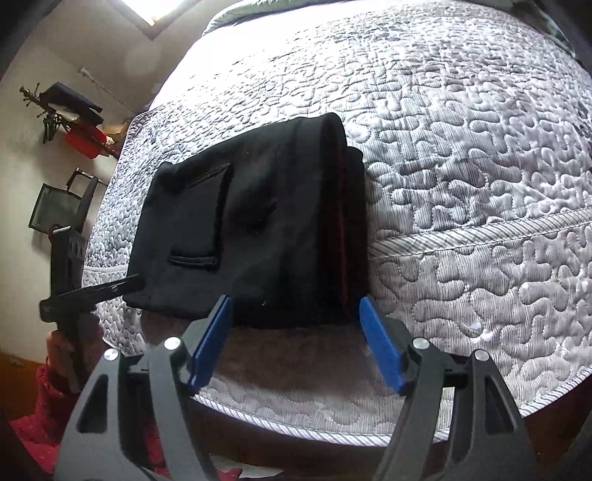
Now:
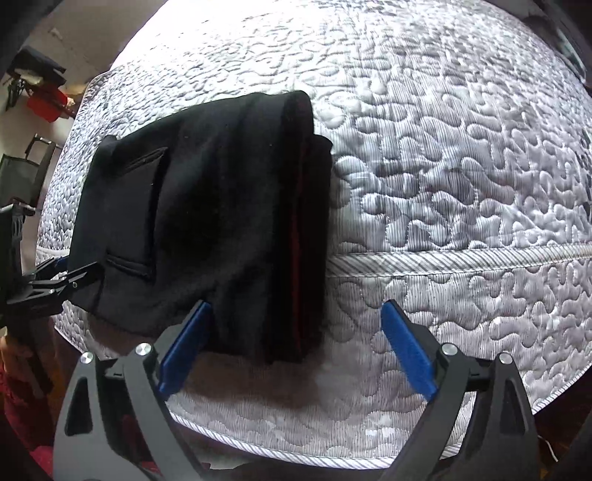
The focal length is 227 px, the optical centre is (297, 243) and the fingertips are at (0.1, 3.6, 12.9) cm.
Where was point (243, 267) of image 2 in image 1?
[296, 254]
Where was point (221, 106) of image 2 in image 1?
[271, 129]
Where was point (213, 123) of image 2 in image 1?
[269, 142]
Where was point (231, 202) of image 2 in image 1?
[287, 203]
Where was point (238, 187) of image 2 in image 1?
[291, 191]
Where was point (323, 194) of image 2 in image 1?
[360, 194]
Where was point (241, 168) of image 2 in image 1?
[293, 177]
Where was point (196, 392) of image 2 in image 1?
[247, 380]
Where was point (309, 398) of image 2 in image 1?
[358, 373]
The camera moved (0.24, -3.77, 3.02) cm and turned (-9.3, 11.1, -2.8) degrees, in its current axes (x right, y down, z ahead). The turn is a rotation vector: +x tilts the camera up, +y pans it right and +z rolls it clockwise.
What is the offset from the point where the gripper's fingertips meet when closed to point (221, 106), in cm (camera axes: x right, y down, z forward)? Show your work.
Match in image 1: (271, 129)
Lens distortion: too large to triangulate
Depth by eye ~ 11.6 cm
Right of the camera ~ -4.7 cm
Down from the camera ~ -8.4 cm
Offset = (right, down, depth) - fingertips = (-4.7, -8.4, 11.6) - (0.1, 3.6, 12.9) = (-4.8, -12.0, -1.3) cm
Between the fingers? no
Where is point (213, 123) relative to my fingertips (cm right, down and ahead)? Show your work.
Match in image 1: (269, 142)
Lens distortion: too large to triangulate
Depth by eye ~ 11.5 cm
Right of the camera ~ -5.0 cm
Down from the camera ~ -7.1 cm
Offset = (right, down, depth) - fingertips = (-5.0, -7.1, 11.5) - (0.1, 3.6, 12.9) = (-5.1, -10.7, -1.4) cm
Between the fingers? no
